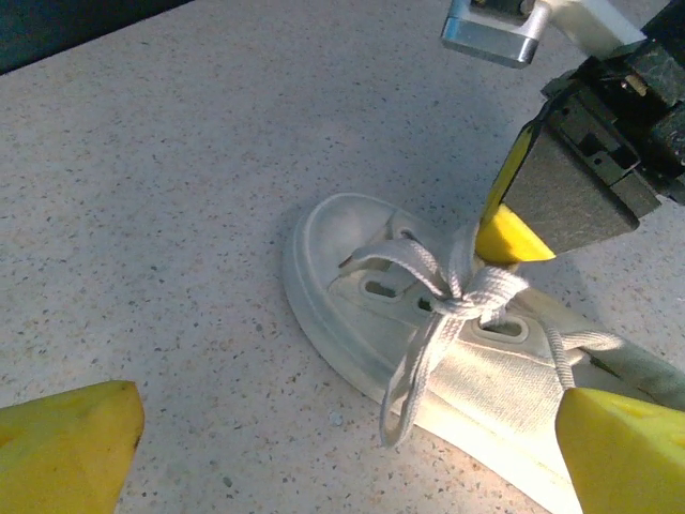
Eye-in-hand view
Which object has the greater depth, the surface at x=270, y=248 or the shoe at pixel x=337, y=230?
[a] the surface at x=270, y=248
[b] the shoe at pixel x=337, y=230
Answer:
a
If you measured from the camera, would the surface at x=599, y=99 or the surface at x=13, y=298 be closer?
[a] the surface at x=13, y=298
[b] the surface at x=599, y=99
Answer:
b
How do the surface at x=179, y=124 and the surface at x=465, y=236 compare, which is closer to the camera?
[a] the surface at x=179, y=124
[b] the surface at x=465, y=236
Answer:
b
